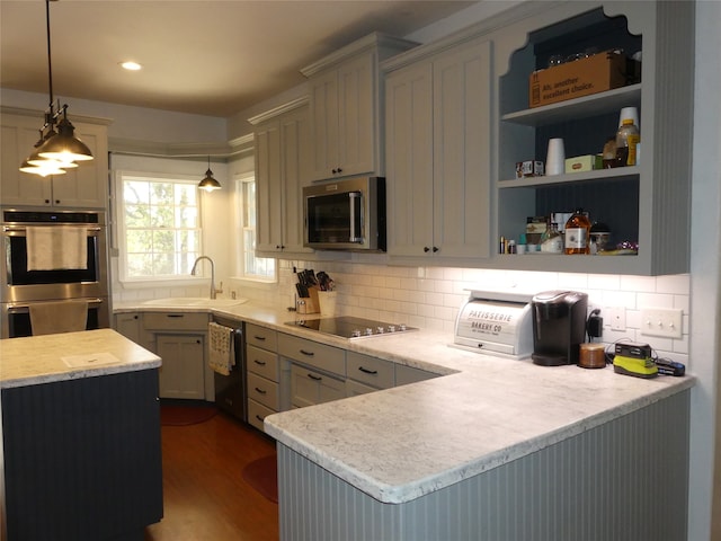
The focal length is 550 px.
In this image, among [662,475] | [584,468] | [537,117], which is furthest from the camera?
[537,117]

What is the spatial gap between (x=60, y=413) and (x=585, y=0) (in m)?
2.73

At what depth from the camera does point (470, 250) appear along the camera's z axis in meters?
2.65

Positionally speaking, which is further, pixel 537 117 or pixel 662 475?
pixel 537 117

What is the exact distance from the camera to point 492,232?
2.56 meters

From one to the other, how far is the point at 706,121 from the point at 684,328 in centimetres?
80

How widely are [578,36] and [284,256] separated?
8.34ft

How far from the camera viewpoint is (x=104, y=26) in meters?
3.21

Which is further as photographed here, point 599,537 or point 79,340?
point 79,340

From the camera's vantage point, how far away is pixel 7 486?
224 centimetres

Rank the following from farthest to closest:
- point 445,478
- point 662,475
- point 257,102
point 257,102, point 662,475, point 445,478

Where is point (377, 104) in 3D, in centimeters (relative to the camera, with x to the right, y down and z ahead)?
(10, -95, 315)

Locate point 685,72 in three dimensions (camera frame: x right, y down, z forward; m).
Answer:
(1.23, -0.75, 2.09)

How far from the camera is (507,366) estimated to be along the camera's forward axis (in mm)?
2363

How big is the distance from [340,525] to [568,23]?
2.11 meters

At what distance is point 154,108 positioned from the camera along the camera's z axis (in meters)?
5.19

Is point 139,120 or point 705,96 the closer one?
point 705,96

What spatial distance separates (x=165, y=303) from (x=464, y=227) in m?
3.21

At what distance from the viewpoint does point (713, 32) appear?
2096 millimetres

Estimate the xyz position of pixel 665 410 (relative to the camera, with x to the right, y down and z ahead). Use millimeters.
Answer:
(1128, 519, 2049)

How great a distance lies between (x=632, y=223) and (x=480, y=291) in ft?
2.47

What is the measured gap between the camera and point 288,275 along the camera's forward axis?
4723 millimetres

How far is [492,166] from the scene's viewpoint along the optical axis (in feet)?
8.32
